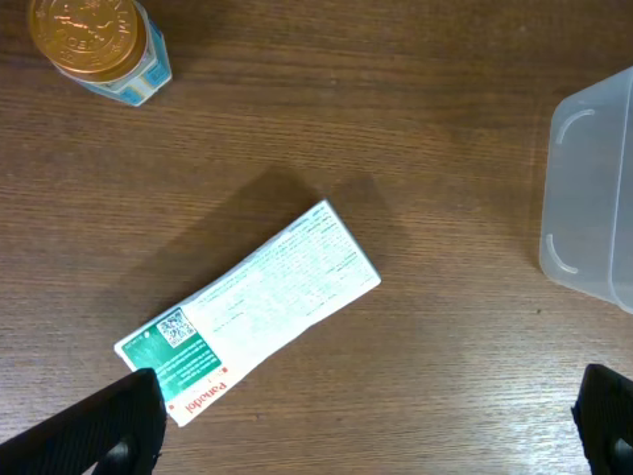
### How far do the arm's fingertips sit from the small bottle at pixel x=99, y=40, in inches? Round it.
That's about 7 inches.

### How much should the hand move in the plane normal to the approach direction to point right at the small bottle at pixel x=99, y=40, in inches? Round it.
Move 4 inches left and 3 inches up.

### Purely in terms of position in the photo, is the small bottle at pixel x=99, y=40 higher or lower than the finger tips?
The small bottle at pixel x=99, y=40 is higher in the photo.

